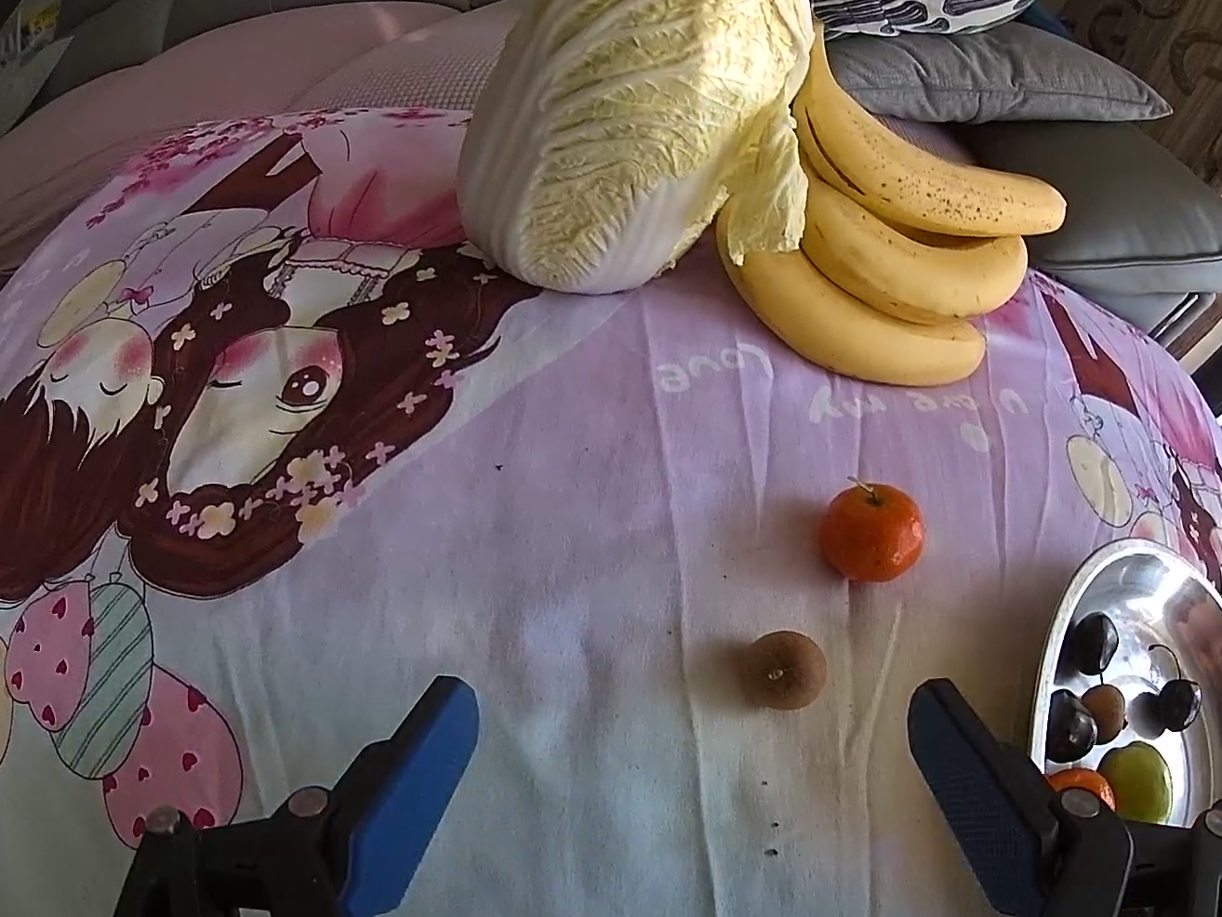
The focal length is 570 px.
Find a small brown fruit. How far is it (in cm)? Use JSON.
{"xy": [781, 672], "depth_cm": 16.1}
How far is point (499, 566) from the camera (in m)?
0.17
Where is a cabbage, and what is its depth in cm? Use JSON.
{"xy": [628, 103], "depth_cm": 13.7}
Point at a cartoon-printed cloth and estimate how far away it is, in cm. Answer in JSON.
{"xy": [544, 596], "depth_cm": 17.0}
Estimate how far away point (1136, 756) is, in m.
0.16
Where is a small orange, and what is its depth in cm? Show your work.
Pixel: (871, 533)
Edges: (835, 497), (908, 570)
Apparent span = √((908 − 835)² + (570 − 497)²) = 103 px
True span ≈ 3.6 cm
Distance = focal length × true span ÷ apparent span = 570 × 3.6 ÷ 103 = 19.9 cm
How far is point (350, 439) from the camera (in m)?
0.18
